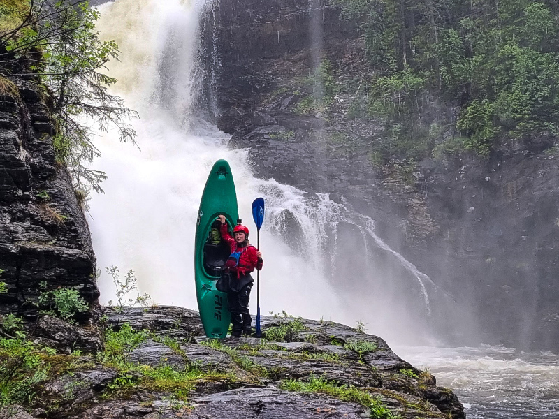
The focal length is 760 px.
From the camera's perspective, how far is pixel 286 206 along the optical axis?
24566 millimetres

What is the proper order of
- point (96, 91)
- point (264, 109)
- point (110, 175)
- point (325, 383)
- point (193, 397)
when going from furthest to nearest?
point (264, 109) → point (110, 175) → point (96, 91) → point (325, 383) → point (193, 397)

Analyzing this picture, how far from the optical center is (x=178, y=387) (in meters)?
5.97

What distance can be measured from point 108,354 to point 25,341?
77 cm

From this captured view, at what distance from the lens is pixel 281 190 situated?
25.8 metres

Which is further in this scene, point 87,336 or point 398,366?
point 398,366

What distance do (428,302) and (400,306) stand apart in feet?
2.96

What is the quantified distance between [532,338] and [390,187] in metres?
7.10

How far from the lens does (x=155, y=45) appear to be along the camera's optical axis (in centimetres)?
3152

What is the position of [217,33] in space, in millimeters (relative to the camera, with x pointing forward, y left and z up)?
(31602, 2423, 7179)

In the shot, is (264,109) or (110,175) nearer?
(110,175)

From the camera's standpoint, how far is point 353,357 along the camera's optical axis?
8674mm

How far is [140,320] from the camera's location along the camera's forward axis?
9868 millimetres

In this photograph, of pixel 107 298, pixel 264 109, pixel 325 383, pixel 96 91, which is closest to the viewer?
pixel 325 383

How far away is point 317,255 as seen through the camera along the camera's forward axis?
78.0ft

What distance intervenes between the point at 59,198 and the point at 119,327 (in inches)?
67.2

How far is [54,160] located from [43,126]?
493mm

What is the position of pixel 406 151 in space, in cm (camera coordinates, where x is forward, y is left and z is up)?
(2597, -441, 200)

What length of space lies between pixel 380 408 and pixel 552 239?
16.5m

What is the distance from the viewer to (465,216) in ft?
77.4

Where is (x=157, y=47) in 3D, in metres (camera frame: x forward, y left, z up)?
(31.48, 4.76, 6.48)

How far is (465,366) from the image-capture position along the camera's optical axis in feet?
57.0
